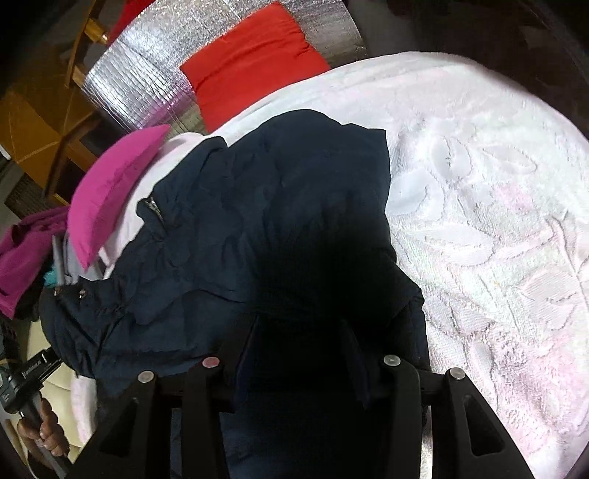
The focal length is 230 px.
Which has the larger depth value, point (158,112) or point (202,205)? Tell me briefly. point (158,112)
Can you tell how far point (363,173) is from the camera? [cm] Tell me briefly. 13.8 centimeters.
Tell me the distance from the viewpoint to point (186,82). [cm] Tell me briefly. 56.7 centimeters, roughly.
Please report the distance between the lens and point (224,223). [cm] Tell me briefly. Somewhere near 18.4 centimeters.
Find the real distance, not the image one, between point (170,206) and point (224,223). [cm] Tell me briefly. Best guess: 12.5 centimeters.
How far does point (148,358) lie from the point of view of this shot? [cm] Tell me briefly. Depth: 17.2 centimeters.
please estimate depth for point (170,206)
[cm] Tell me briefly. 25.0 centimeters, roughly.
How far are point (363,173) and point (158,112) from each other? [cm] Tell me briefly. It's about 93.5 centimeters.
